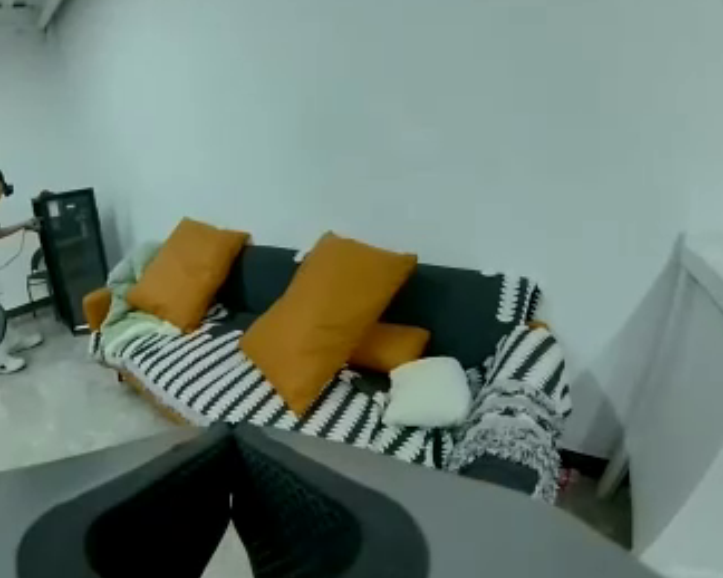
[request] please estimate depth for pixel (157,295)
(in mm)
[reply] 1237
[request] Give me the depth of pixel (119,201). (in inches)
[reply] 76.6
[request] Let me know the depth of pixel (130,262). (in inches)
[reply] 52.0
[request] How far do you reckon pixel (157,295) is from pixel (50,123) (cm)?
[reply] 240.6
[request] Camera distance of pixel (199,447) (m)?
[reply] 0.091
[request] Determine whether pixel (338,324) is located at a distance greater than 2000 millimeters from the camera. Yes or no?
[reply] no
